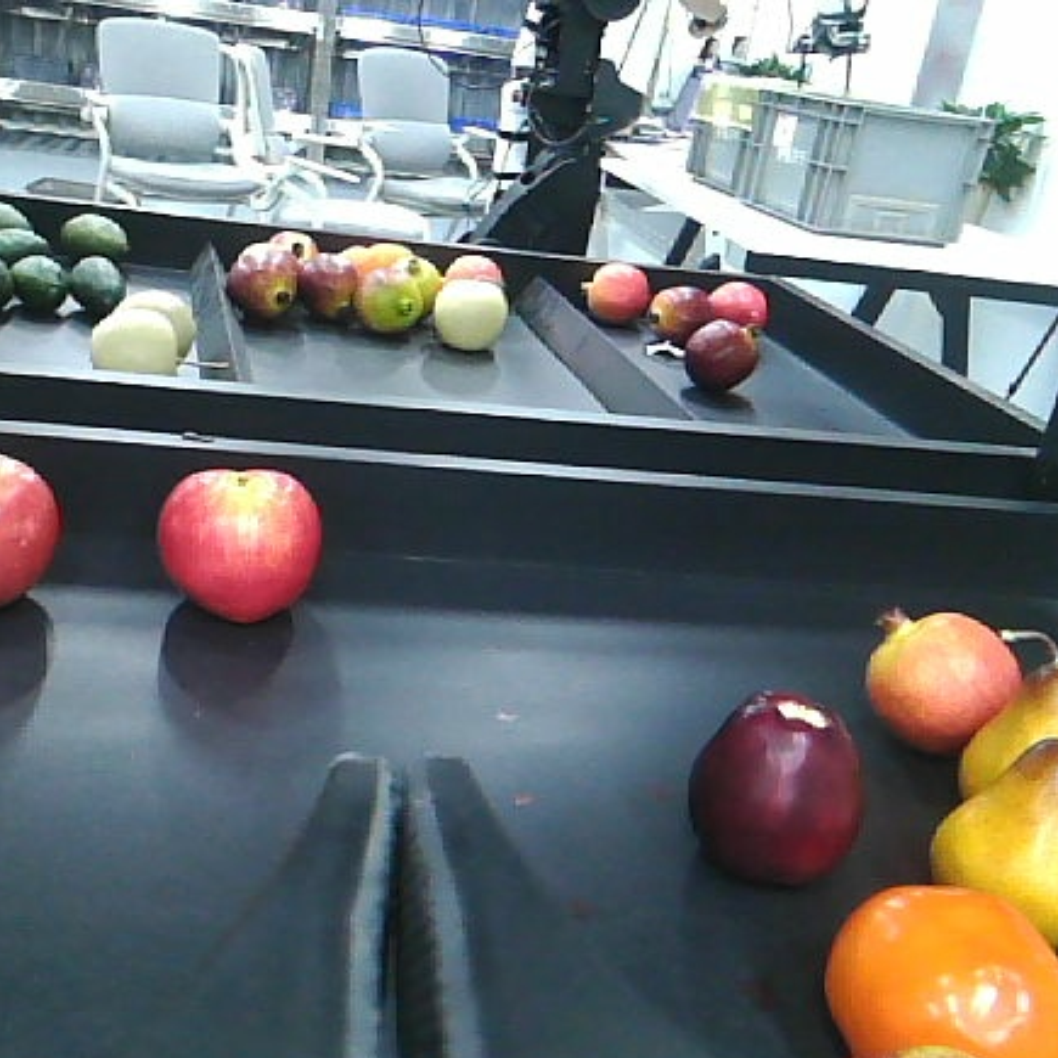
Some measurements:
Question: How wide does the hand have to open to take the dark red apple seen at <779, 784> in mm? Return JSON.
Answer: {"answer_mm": 75}

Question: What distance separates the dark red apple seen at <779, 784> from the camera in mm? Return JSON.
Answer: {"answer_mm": 534}

